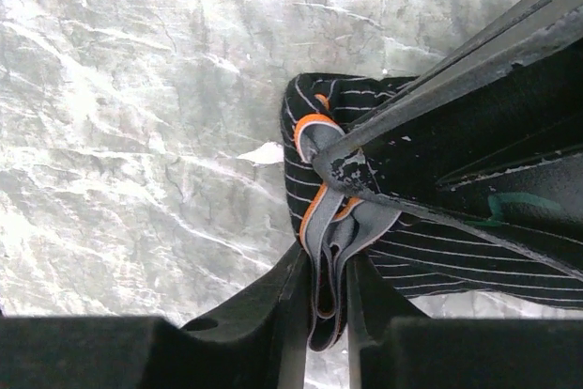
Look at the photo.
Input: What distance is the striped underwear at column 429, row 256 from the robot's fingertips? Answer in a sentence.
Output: Distance from the claw tips to the striped underwear at column 429, row 256 is estimated at 3.7 centimeters.
